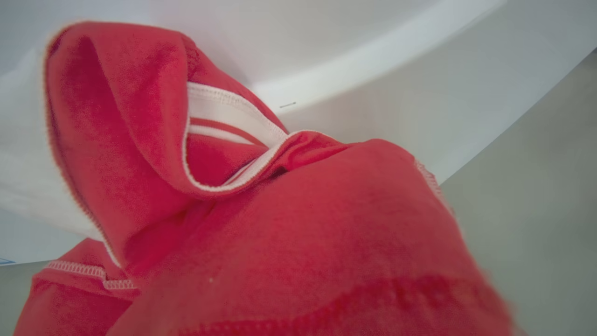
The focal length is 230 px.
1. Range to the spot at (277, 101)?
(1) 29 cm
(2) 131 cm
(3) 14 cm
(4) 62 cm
3
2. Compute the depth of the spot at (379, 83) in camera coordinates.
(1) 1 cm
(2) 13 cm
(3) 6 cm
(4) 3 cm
2
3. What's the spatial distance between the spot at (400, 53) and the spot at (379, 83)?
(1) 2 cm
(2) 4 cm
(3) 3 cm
1
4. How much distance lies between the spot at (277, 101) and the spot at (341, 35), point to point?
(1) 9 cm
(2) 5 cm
2
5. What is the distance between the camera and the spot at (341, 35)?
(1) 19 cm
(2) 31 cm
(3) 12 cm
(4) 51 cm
3
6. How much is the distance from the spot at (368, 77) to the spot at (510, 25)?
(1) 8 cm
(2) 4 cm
1
